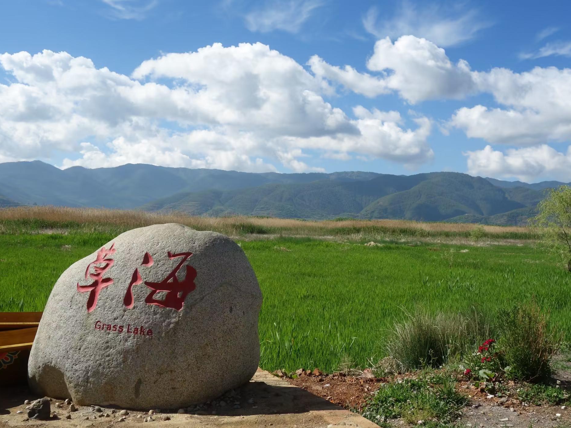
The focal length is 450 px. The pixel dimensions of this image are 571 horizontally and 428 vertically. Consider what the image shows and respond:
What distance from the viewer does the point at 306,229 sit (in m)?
37.3

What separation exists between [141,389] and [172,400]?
30cm

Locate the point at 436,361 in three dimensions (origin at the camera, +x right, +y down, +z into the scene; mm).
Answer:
(2172, 2126, 6346)

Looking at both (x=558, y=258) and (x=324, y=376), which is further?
(x=558, y=258)

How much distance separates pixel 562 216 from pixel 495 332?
12.0 meters

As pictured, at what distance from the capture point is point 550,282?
13719 mm

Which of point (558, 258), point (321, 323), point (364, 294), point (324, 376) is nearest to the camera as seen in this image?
point (324, 376)

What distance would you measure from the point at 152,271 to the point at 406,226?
122ft

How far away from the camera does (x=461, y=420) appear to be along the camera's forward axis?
424cm

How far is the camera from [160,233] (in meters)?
4.76

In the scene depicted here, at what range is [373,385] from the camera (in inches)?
205

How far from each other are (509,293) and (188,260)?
31.6ft

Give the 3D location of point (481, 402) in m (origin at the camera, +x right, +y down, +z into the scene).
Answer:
(2.07, 2.00, 4.63)

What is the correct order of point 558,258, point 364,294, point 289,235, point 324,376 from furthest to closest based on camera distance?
point 289,235, point 558,258, point 364,294, point 324,376

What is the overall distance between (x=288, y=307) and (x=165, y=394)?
5.18m

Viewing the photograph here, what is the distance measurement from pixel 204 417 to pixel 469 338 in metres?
4.32

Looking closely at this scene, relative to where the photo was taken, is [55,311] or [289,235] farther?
[289,235]

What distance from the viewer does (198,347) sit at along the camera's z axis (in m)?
4.17

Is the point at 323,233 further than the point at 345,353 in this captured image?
Yes

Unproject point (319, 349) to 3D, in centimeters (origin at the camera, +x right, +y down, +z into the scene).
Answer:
(50, 198, 649)

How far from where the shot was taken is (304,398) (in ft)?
14.9

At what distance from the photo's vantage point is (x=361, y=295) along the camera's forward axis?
10.6 meters

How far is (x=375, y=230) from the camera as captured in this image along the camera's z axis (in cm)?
3710
